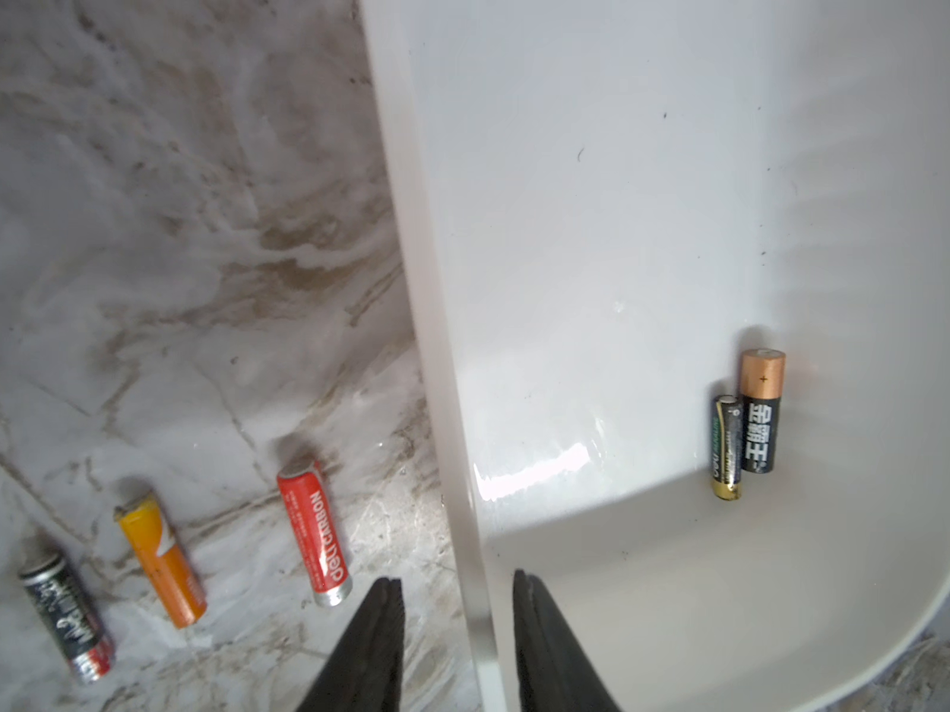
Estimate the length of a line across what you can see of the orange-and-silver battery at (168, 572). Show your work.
Physical span: about 4.4 cm
Edges: (132, 503), (194, 621)
Span in pixels = sqrt((194 - 132)^2 + (621 - 503)^2) = 133 px
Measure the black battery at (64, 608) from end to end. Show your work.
Physical span: about 4.3 cm
Edges: (36, 558), (103, 675)
Span in pixels = sqrt((103 - 36)^2 + (675 - 558)^2) = 135 px
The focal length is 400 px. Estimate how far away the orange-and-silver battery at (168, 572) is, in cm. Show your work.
Distance = focal length * physical span / span in pixels = 400 * 4.4 / 133 = 13.2 cm
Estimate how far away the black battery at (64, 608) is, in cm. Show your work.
Distance = focal length * physical span / span in pixels = 400 * 4.3 / 135 = 12.7 cm
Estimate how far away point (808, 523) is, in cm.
15.8
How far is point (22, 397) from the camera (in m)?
0.116
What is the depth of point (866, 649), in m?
0.132
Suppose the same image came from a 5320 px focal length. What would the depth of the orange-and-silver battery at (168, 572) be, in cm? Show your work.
Distance = focal length * physical span / span in pixels = 5320 * 4.4 / 133 = 176.0 cm
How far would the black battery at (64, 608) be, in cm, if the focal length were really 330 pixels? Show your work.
Distance = focal length * physical span / span in pixels = 330 * 4.3 / 135 = 10.5 cm
